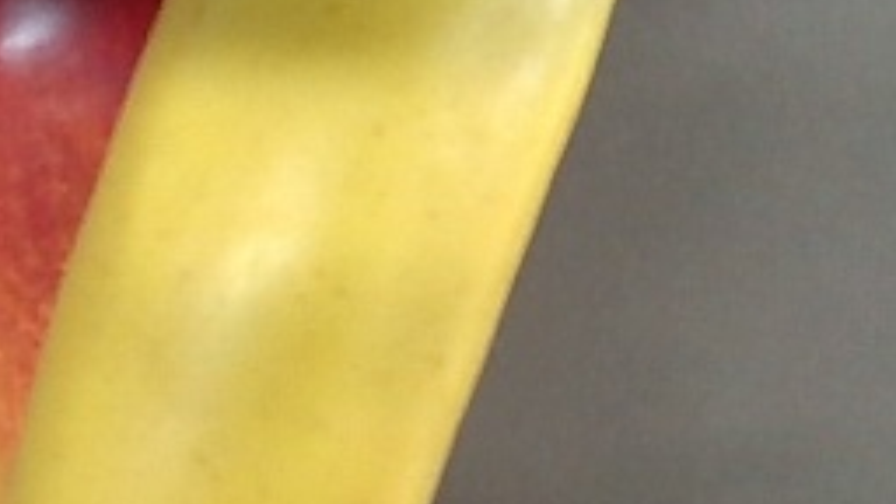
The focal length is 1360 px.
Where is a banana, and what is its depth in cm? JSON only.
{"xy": [355, 92], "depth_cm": 9.7}
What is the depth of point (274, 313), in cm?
10.1
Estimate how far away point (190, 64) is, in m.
0.10
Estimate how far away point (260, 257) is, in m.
0.10
